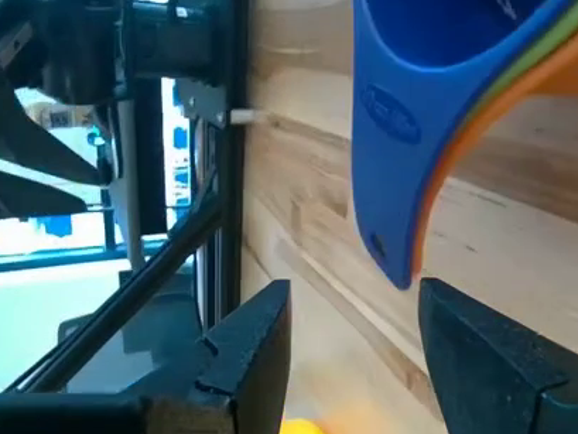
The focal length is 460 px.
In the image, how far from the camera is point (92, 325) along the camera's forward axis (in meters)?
0.414

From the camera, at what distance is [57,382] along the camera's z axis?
16.26 inches

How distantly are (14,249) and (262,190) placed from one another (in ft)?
11.010

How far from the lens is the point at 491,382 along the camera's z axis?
0.069 m

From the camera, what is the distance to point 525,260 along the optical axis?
0.146 m

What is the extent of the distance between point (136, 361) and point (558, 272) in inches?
84.95

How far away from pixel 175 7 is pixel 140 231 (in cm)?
49.9

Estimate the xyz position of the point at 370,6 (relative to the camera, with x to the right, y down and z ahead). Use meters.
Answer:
(0.020, -0.051, 0.109)

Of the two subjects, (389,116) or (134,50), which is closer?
(389,116)

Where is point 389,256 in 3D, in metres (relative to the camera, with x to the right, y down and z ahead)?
(0.029, 0.011, 0.130)

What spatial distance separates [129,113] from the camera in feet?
2.433

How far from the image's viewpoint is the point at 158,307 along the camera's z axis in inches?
84.93

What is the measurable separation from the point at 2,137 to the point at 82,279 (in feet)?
11.006

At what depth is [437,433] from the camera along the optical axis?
0.194 metres

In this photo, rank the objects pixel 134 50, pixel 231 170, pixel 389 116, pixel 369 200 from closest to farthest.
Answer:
1. pixel 389 116
2. pixel 369 200
3. pixel 134 50
4. pixel 231 170

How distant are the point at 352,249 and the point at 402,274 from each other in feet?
0.403

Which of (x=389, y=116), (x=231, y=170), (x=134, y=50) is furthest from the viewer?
(x=231, y=170)

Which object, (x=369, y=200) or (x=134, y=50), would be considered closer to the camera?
(x=369, y=200)

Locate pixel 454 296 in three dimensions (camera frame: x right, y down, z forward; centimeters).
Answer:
(3.4, 1.6, 9.2)

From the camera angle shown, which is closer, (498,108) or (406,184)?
(498,108)

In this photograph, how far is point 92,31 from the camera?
32.8 cm

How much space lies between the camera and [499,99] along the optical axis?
0.085 meters
